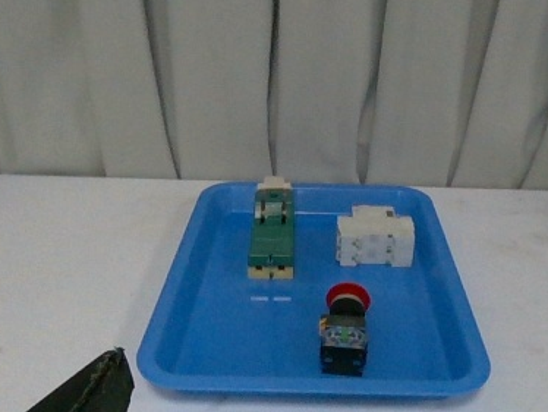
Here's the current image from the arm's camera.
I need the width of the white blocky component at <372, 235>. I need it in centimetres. 7 centimetres
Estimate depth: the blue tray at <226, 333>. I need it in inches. 20 inches
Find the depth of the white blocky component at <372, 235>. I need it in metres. 0.58 metres
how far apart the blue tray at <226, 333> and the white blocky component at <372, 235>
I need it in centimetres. 17 centimetres
